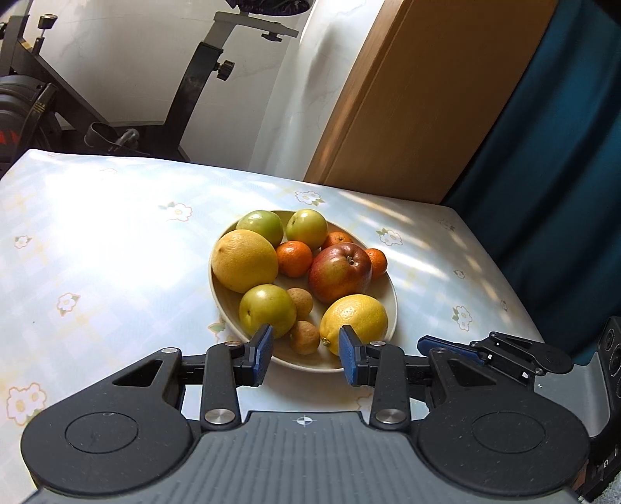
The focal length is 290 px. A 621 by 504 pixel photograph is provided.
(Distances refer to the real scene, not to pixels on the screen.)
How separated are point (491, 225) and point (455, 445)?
67.6 cm

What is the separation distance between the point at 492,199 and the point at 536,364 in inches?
20.46

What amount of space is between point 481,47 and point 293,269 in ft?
1.628

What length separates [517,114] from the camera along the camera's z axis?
1.418 ft

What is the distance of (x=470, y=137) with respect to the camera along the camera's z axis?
0.488 metres

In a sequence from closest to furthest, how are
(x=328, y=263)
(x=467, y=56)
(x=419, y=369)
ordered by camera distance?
(x=419, y=369) → (x=328, y=263) → (x=467, y=56)

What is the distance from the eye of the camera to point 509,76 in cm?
37.4

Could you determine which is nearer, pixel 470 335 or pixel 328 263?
pixel 328 263

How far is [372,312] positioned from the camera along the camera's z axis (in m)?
0.235

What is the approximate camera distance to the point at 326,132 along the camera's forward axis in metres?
0.486

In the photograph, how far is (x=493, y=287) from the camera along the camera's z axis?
0.455m

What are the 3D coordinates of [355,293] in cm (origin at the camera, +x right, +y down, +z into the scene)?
(4.7, 2.9, 27.1)

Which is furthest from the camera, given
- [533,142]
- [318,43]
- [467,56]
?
[318,43]

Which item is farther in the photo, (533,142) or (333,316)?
(533,142)

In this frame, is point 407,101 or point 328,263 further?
point 407,101

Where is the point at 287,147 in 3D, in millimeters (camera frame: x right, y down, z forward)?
(-48, -299, 710)

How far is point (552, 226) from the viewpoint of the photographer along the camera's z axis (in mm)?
439

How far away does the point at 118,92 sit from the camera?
695mm

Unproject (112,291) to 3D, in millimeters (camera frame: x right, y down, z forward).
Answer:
(-176, 26, 221)

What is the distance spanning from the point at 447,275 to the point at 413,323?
0.147 m

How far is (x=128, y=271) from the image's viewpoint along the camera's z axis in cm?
24.2

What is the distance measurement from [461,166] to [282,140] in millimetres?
468

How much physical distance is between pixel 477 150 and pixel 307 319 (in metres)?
0.549
